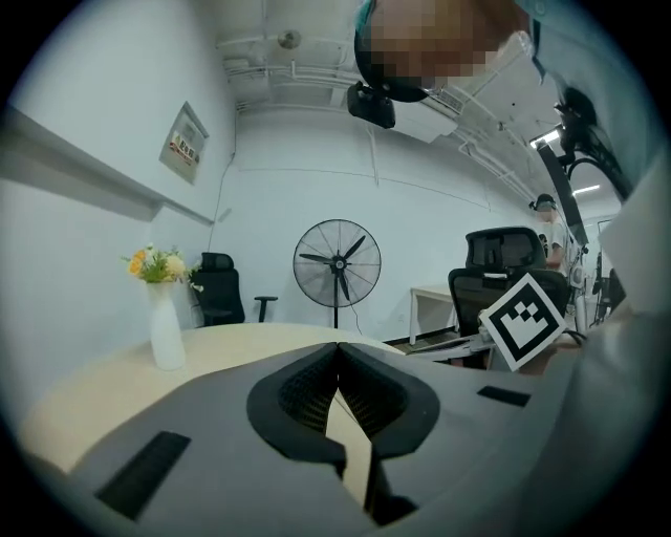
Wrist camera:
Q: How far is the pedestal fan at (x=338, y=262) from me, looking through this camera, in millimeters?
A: 1361 mm
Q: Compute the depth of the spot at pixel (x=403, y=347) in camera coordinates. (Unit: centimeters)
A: 186.8 cm
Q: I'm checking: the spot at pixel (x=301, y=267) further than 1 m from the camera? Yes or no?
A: yes
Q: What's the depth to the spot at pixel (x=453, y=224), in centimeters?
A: 210.8 cm
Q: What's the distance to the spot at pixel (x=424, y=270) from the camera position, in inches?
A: 78.2 in
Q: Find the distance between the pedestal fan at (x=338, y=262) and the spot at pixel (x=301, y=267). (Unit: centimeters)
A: 32.7 cm
